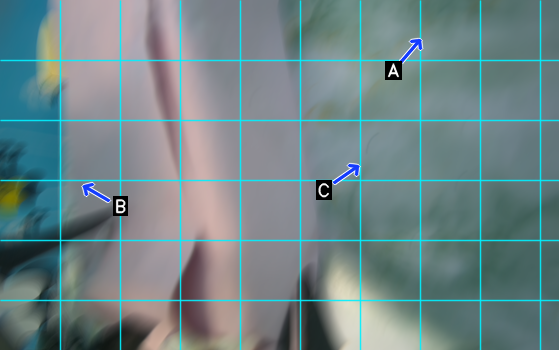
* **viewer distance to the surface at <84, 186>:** 11.0 centimeters
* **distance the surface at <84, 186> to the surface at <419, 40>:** 19.0 centimeters
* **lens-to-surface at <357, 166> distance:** 10.7 centimeters
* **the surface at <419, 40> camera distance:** 9.2 centimeters
